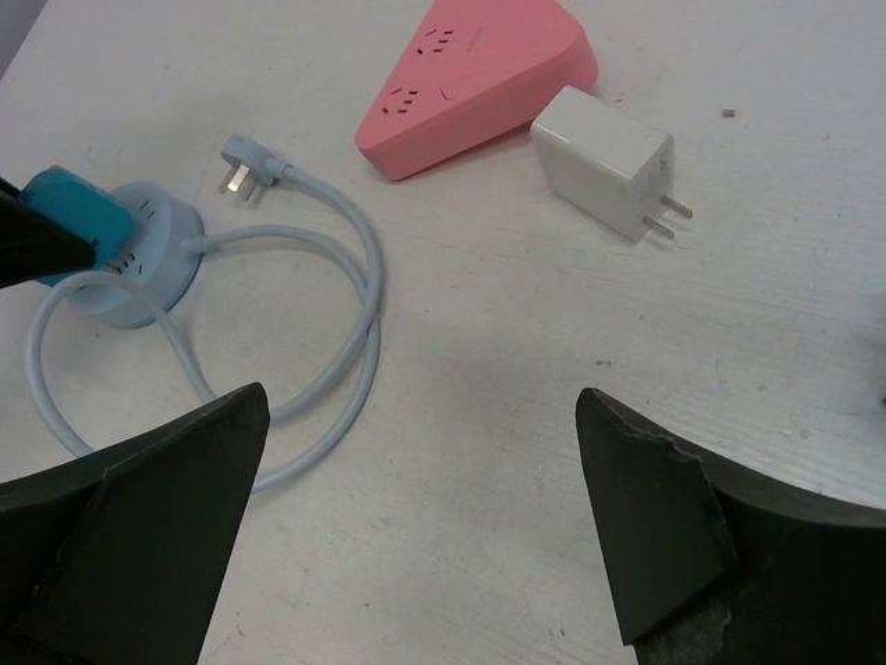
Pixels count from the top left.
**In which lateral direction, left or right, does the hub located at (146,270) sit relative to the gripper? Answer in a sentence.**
Measured against the claw, the hub located at (146,270) lies left.

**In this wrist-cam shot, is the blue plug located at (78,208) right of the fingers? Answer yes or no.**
No.

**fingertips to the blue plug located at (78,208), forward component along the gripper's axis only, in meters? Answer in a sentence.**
The fingertips would come level with the blue plug located at (78,208) after a forward move of 0.174m.

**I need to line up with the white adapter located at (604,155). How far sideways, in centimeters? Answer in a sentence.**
In the left-right direction, the white adapter located at (604,155) is displaced from the claw by 7.2cm right.

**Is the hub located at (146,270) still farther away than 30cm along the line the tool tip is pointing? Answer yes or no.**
No.

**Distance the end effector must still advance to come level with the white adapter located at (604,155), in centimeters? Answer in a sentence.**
Moving straight along its axis, the tool tip reaches the level of the white adapter located at (604,155) after 11.9cm.

